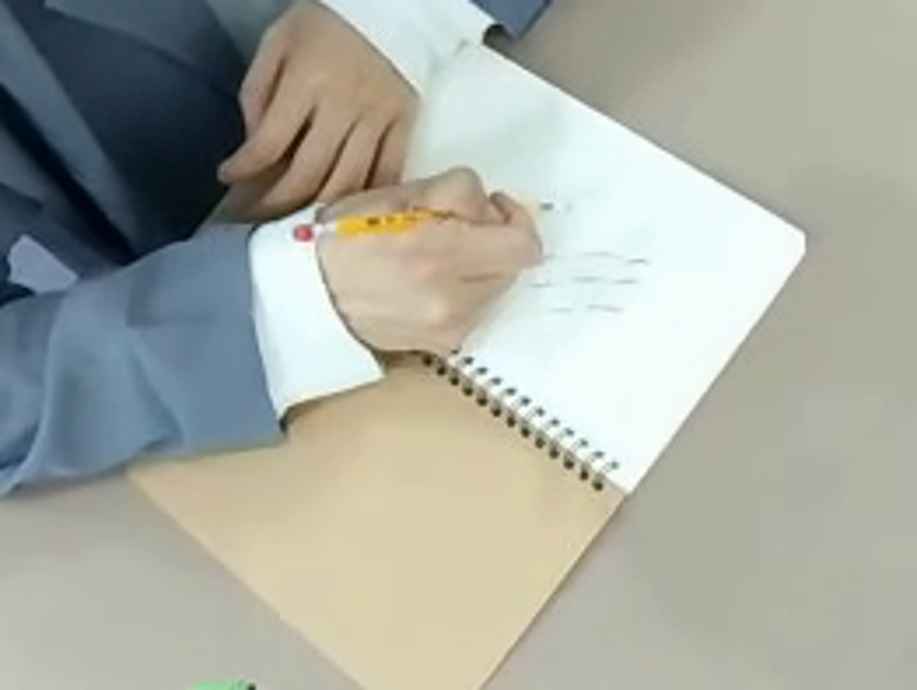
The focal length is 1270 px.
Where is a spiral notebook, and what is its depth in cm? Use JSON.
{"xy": [428, 502], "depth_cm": 56.7}
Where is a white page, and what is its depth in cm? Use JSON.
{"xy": [663, 267], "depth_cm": 57.6}
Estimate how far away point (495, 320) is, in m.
0.585
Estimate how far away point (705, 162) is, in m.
0.588
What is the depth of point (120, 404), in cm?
55.2
